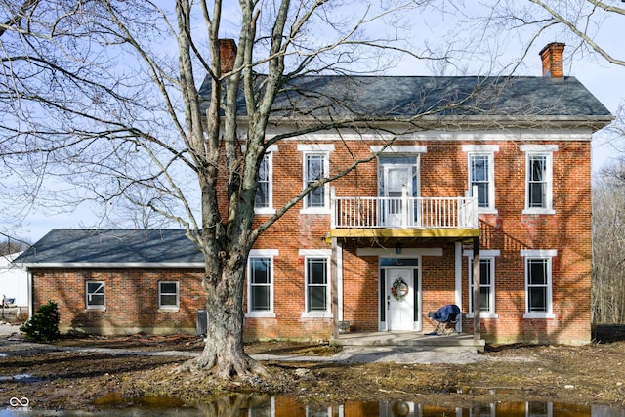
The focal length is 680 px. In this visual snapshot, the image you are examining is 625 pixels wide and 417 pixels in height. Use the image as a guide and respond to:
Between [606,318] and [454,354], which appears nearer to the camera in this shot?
[454,354]

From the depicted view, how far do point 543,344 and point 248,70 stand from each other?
12.7 m

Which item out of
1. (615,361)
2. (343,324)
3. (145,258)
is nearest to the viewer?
(615,361)

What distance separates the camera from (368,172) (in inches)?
829

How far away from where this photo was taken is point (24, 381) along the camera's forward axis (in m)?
14.0

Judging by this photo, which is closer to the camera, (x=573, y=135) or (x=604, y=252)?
(x=573, y=135)

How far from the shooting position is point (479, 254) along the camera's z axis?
19.1 metres

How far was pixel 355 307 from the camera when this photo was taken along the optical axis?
20.8 meters

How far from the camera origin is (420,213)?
768 inches

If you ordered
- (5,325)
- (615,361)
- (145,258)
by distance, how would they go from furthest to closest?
(5,325) → (145,258) → (615,361)

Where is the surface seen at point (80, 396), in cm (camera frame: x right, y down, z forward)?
(-418, 339, 1225)

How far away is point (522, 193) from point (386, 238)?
4.87 metres

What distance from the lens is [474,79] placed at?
2353cm

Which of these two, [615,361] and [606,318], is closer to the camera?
[615,361]

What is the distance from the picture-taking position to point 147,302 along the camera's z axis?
24531 mm

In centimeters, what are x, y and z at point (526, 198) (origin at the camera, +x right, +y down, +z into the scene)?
(663, -30, 2103)

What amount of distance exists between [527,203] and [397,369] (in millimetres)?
8330

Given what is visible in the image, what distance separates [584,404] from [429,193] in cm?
1005

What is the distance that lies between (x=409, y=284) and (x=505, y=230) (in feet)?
11.1

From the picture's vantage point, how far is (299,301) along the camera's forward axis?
21016 millimetres

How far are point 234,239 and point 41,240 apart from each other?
17116mm

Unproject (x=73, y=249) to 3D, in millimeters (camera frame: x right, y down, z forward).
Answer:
(-9317, 1600, 26547)

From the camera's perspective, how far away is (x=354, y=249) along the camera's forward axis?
68.6 feet
